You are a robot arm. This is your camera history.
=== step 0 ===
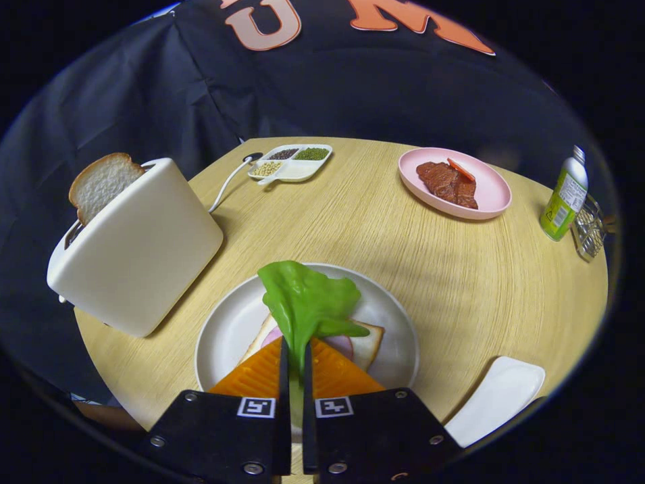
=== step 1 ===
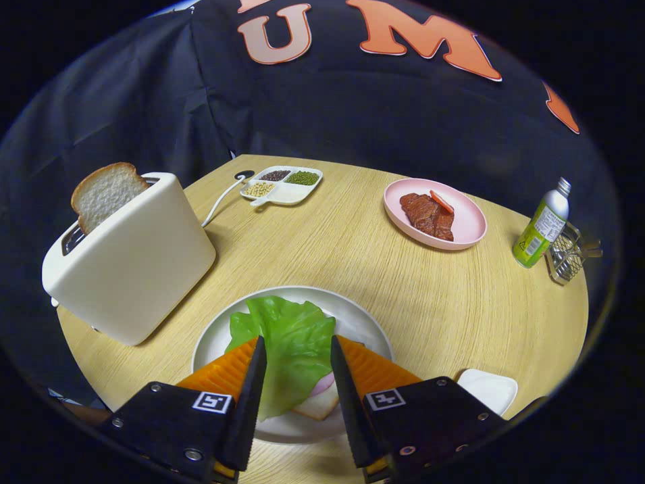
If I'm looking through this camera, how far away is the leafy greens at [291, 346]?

18.2 centimetres

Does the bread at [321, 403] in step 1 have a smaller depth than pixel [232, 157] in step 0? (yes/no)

yes

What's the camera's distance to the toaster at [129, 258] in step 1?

16.2 centimetres

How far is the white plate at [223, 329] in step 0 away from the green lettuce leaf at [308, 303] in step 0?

11.0 centimetres

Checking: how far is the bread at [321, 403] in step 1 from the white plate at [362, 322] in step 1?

10.4 centimetres

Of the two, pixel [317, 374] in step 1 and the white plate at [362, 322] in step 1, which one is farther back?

the white plate at [362, 322] in step 1

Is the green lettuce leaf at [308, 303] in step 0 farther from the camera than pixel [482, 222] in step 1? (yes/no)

no

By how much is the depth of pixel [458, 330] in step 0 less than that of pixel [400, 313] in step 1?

6.9 centimetres

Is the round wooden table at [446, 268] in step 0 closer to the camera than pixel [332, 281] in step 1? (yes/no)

yes

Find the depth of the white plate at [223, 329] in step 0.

19.1 centimetres

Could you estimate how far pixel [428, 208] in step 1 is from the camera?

34.8 centimetres

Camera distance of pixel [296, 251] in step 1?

32.9 centimetres

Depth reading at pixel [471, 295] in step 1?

25.3 centimetres

